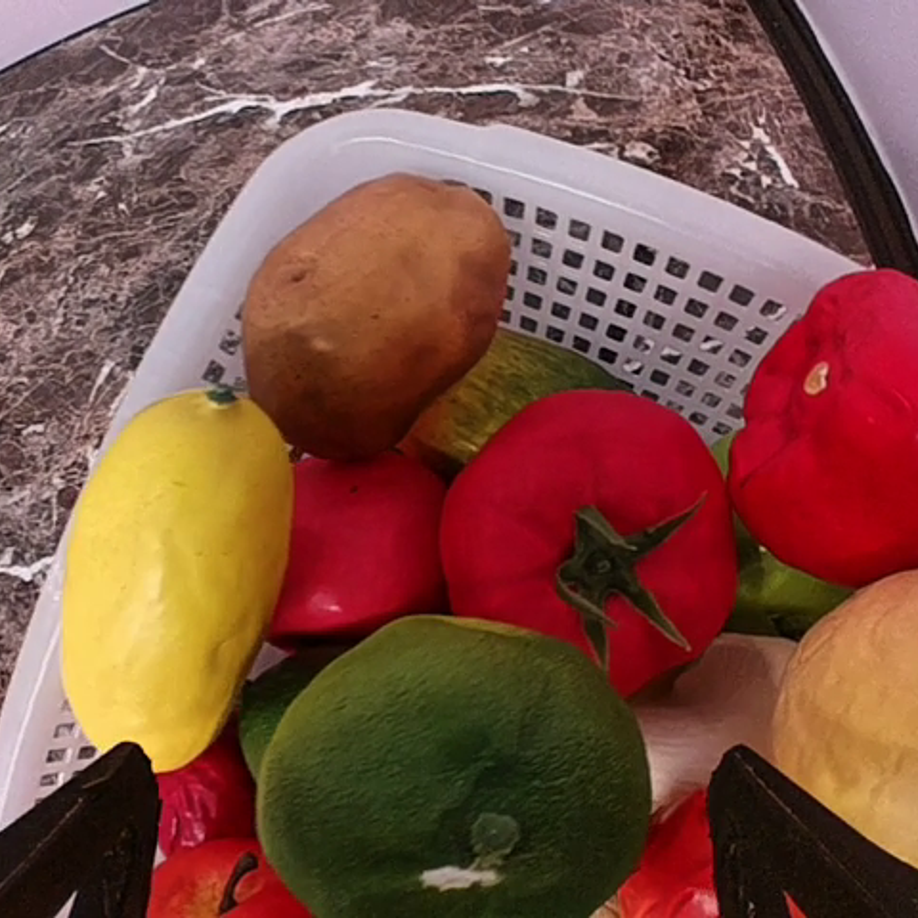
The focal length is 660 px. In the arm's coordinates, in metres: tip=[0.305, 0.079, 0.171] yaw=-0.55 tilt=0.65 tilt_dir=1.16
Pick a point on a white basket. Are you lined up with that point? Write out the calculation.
White basket: at (647, 276)
Spot straight below the gripper: (434, 792)
Gap right in the picture ≈ 0.058 m
Gap up in the picture ≈ 0.124 m
Picture right, in the arm's axes = (cos(yaw), sin(yaw)) = (cos(-0.55), sin(-0.55)) = (0.853, -0.523)
Picture up, in the arm's axes = (-sin(yaw), cos(yaw)) = (0.523, 0.853)
Move = gap right * picture right + gap up * picture up = 0.058 * (0.853, -0.523) + 0.124 * (0.523, 0.853) = (0.114, 0.075) m
Target = tip + move = (0.305, 0.079) + (0.114, 0.075) = (0.419, 0.154) m
Distance to move = sqrt(0.114^2 + 0.075^2) = 0.136 m
Lined up (within 0.02 m)? 0.136 >= 0.02, so no
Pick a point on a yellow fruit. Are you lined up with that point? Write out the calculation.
Yellow fruit: at (184, 511)
Spot straight below the gripper: (434, 792)
Gap right in the picture ≈ -0.052 m
Gap up in the picture ≈ 0.048 m
Picture right, in the arm's axes = (cos(yaw), sin(yaw)) = (cos(-0.55), sin(-0.55)) = (0.853, -0.523)
Picture up, in the arm's axes = (-sin(yaw), cos(yaw)) = (0.523, 0.853)
Move = gap right * picture right + gap up * picture up = -0.052 * (0.853, -0.523) + 0.048 * (0.523, 0.853) = (-0.019, 0.068) m
Target = tip + move = (0.305, 0.079) + (-0.019, 0.068) = (0.286, 0.147) m
Distance to move = sqrt((-0.019)^2 + 0.068^2) = 0.071 m
Lined up (within 0.02 m)? 0.071 >= 0.02, so no
